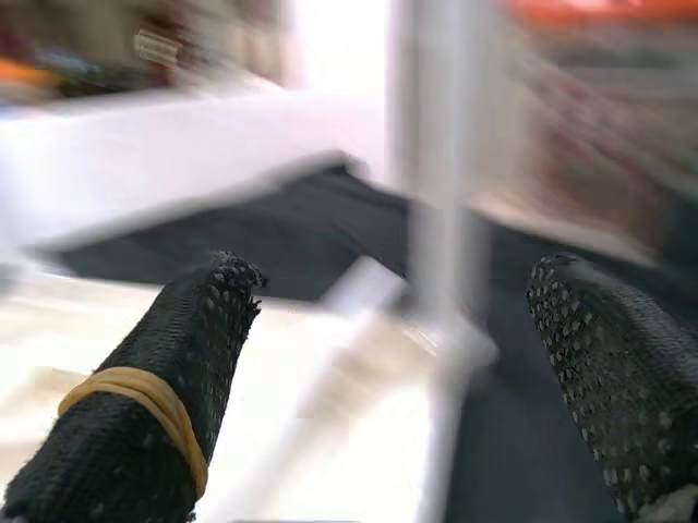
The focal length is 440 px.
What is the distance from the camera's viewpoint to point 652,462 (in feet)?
0.20

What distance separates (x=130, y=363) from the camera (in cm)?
6.1

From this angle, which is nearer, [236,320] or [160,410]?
[160,410]

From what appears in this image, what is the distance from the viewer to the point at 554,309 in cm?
8.8

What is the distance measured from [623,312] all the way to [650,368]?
1.1 cm

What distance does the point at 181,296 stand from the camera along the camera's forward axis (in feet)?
0.24

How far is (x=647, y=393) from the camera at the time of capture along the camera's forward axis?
0.206 ft

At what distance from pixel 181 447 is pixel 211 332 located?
18 mm

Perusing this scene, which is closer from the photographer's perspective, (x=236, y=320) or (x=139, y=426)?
(x=139, y=426)

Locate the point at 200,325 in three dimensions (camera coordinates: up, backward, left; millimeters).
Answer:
(-11, -69, 24)

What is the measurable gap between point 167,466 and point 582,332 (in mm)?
71

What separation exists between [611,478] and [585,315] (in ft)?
0.09

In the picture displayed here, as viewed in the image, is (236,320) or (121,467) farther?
(236,320)

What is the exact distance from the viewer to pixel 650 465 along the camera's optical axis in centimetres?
6.2

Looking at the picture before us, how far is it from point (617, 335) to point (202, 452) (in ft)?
0.22

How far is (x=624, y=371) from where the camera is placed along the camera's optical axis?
0.221 ft

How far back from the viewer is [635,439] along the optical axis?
65 mm

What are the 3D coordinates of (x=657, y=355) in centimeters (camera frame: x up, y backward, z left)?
(-1.5, -6.3, -4.4)

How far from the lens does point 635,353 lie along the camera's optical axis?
0.07 m

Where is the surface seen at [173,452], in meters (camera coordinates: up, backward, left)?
(-0.027, -0.060, 0.024)
